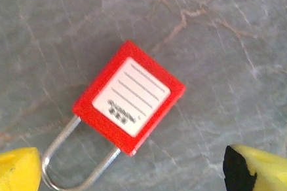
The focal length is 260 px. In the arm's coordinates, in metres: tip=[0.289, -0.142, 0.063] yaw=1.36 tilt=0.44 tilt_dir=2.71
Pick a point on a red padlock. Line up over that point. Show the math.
Red padlock: pixel (130, 96)
Going straight down, the gripper lands at: (125, 133)
Offset right in the picture ≈ 0.002 m
Offset up in the picture ≈ 0.019 m
Picture right, in the arm's axes = (cos(yaw), sin(yaw)) = (cos(1.36), sin(1.36)) = (0.209, 0.978)
Picture up, in the arm's axes = (-sin(yaw), cos(yaw)) = (-0.978, 0.209)
Move = offset right × picture right + offset up × picture up = 0.002 × (0.209, 0.978) + 0.019 × (-0.978, 0.209) = (-0.018, 0.006) m
Target = tip + move = (0.289, -0.142) + (-0.018, 0.006) = (0.271, -0.136) m
Length of the move = √((-0.018)² + 0.006²) = 0.019 m
Lined up before moving (within 0.02 m)? 0.019 < 0.02, so yes
